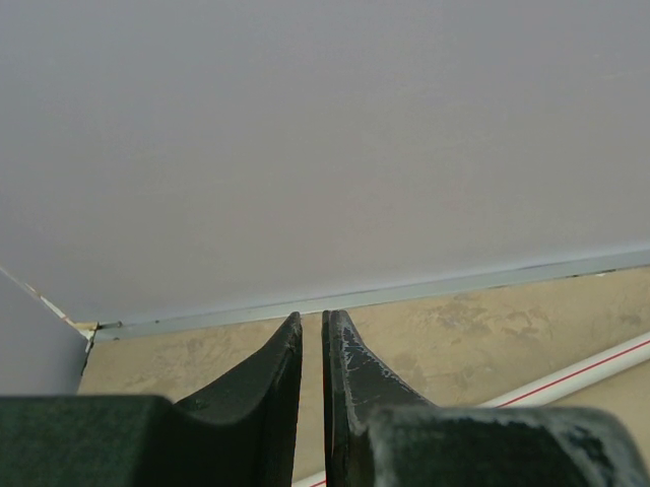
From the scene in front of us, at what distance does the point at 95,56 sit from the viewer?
0.351 metres

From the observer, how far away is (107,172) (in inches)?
17.25

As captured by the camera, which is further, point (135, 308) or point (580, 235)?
point (135, 308)

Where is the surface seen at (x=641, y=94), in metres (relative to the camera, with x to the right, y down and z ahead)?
(0.290, -0.137, 0.385)

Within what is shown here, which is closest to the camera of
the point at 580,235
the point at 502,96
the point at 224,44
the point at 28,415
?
the point at 28,415

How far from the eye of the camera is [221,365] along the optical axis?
55.9 centimetres

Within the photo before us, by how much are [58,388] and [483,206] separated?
585 mm

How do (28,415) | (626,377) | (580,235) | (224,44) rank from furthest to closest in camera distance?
1. (580,235)
2. (626,377)
3. (224,44)
4. (28,415)

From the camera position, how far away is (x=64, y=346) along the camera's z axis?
61.0cm

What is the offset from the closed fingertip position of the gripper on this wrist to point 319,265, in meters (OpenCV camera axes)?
(-0.005, 0.001, 0.407)

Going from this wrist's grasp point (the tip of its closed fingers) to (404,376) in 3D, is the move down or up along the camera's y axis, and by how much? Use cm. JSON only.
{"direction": "down", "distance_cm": 12.9}

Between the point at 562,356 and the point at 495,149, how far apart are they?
0.251m

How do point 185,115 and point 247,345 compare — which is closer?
point 185,115

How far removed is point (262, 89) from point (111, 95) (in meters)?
0.128

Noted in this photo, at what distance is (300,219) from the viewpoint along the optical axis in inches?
19.43

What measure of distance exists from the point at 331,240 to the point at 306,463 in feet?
0.806

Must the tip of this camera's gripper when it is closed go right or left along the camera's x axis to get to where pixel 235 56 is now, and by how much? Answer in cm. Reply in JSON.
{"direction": "left", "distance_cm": 7.1}

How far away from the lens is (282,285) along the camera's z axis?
1.907 ft

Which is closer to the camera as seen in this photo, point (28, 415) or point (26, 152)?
point (28, 415)

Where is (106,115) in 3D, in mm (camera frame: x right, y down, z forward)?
(-192, -112, 390)

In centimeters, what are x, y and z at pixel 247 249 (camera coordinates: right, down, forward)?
(-9.2, 0.7, 52.6)

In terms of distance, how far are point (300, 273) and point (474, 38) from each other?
33.7 centimetres

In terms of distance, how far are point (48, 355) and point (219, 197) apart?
345mm

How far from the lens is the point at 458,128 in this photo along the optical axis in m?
0.408

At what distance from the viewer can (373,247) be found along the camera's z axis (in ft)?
1.743

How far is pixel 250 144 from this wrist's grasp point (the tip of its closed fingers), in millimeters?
303

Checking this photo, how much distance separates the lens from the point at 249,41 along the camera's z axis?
344mm
